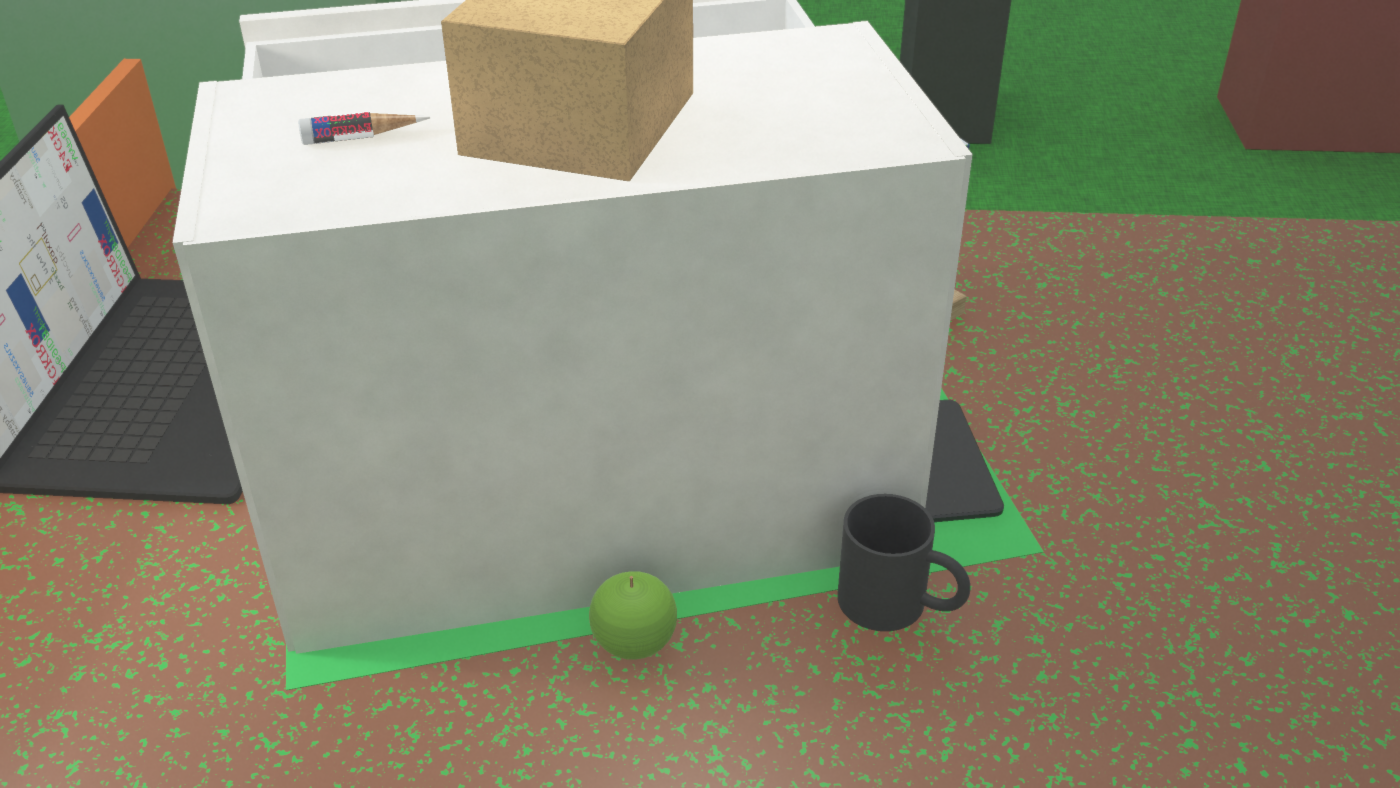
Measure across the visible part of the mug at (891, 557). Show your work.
Physical span ~ 10.6 cm
Endpoints: (870, 495), (914, 621)
Span in pixels = sqrt((914 - 870)**2 + (621 - 495)**2) = 133 px
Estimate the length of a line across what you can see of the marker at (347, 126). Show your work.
Physical span ~ 8.8 cm
Endpoints: (300, 132), (429, 117)
Span in pixels = sqrt((429 - 300)**2 + (132 - 117)**2) = 130 px
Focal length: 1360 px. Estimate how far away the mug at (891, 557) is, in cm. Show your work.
Depth = focal length * physical span / span in pixels = 1360 * 10.6 / 133 = 108.4 cm
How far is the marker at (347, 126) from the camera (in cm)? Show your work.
Depth = focal length * physical span / span in pixels = 1360 * 8.8 / 130 = 92.1 cm
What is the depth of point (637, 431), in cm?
100.9
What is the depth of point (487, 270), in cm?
89.8
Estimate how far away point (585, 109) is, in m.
0.878
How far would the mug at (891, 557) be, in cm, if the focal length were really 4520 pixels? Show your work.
Depth = focal length * physical span / span in pixels = 4520 * 10.6 / 133 = 360.2 cm
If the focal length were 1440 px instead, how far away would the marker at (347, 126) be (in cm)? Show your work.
Depth = focal length * physical span / span in pixels = 1440 * 8.8 / 130 = 97.5 cm
